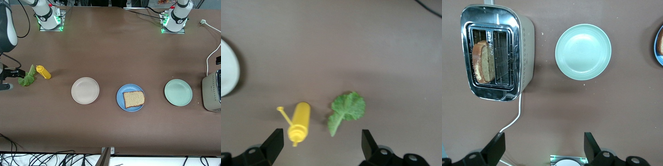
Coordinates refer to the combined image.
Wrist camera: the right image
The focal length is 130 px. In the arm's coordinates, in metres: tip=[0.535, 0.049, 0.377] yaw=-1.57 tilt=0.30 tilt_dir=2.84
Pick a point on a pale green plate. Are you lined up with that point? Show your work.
Pale green plate: at (583, 52)
Spot straight below the gripper: (559, 66)
Gap right in the picture ≈ 0.088 m
Gap up in the picture ≈ 0.047 m
Picture right, in the arm's axes = (cos(yaw), sin(yaw)) = (cos(-1.57), sin(-1.57)) = (0.001, -1.000)
Picture up, in the arm's axes = (-sin(yaw), cos(yaw)) = (1.000, 0.001)
Move = gap right · picture right + gap up · picture up = 0.088 · (0.001, -1.000) + 0.047 · (1.000, 0.001) = (0.047, -0.088) m
Goal = tip + move = (0.535, 0.049) + (0.047, -0.088) = (0.582, -0.039) m
Length of the move = √(0.047² + (-0.088)²) = 0.100 m
Lined up (within 0.02 m)? 0.100 ≥ 0.02, so no
